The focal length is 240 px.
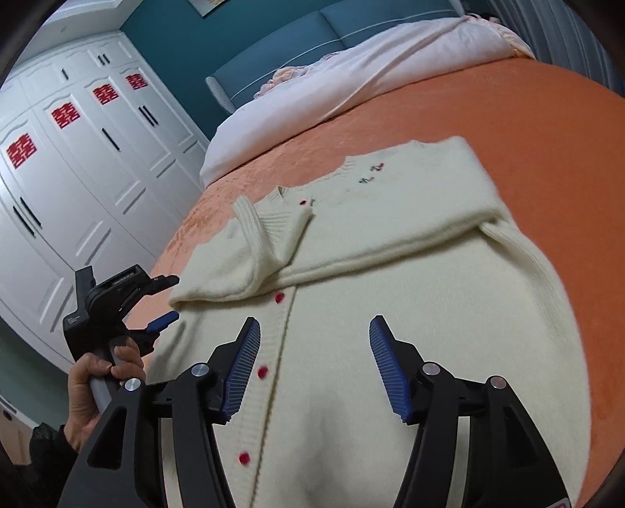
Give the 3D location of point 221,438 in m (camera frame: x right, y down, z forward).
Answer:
(-0.081, 0.155, 0.162)

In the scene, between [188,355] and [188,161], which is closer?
[188,355]

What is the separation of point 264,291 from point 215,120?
6.396 ft

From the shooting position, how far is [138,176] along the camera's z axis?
115.3 centimetres

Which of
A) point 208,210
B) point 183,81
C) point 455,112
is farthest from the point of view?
point 183,81

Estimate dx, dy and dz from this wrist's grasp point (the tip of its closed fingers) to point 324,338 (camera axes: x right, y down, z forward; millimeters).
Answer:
(8, 25, 60)

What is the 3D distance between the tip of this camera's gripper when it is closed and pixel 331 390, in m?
0.061

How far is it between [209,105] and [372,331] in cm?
208.7

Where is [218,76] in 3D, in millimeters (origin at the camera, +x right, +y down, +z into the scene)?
(-684, -1340, 1263)

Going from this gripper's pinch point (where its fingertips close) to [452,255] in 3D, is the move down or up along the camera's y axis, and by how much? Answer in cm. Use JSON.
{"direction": "up", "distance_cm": 4.2}

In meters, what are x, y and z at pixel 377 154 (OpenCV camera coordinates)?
(0.101, -0.169, 0.342)

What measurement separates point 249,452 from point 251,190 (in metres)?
0.569

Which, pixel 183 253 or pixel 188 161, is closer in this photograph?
pixel 183 253

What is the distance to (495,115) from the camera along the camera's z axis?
28.6 cm

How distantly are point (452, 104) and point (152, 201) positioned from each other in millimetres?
1570

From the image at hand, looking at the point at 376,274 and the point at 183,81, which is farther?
the point at 183,81

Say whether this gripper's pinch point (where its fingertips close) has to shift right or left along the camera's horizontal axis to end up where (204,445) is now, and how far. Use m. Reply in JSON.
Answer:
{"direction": "left", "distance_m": 0.029}

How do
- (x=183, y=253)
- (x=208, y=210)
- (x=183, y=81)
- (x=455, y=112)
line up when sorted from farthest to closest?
(x=183, y=81)
(x=208, y=210)
(x=183, y=253)
(x=455, y=112)

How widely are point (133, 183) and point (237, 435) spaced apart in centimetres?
154.4

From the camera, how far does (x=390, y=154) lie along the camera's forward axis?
0.324m

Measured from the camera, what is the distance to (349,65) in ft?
2.125

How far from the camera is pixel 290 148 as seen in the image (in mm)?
690

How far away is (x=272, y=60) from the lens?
115.0cm

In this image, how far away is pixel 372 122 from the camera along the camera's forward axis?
50.5 centimetres

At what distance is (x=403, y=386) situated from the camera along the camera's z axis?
0.069 meters

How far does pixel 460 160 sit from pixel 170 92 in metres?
2.252

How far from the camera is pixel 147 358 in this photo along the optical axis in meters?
0.312
